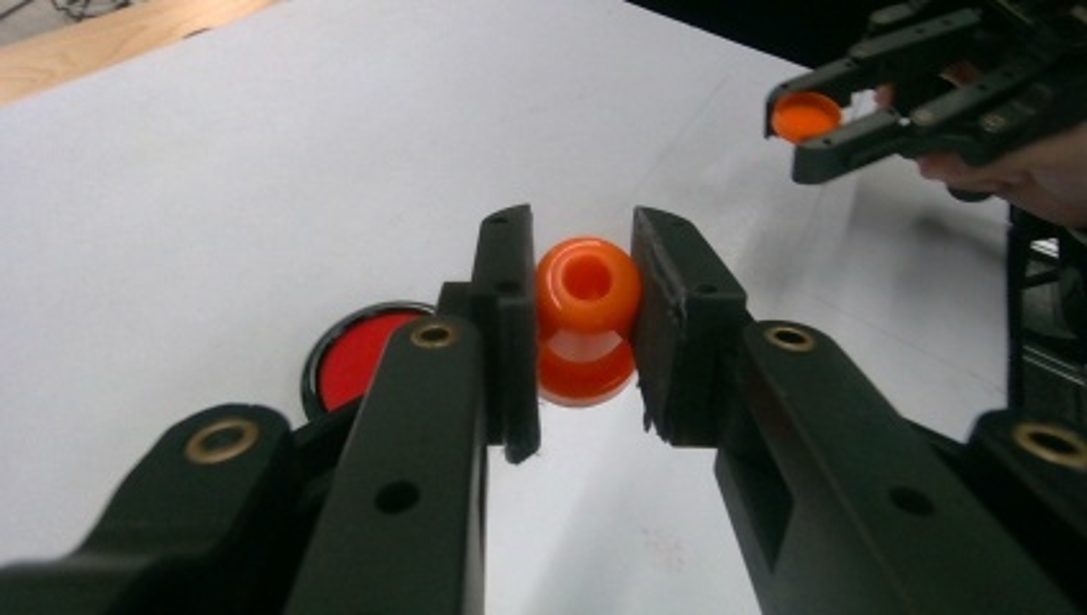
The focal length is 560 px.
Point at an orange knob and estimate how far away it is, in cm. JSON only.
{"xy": [585, 272], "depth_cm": 10.0}
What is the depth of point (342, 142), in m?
0.306
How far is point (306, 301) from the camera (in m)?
0.236
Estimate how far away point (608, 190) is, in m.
0.308
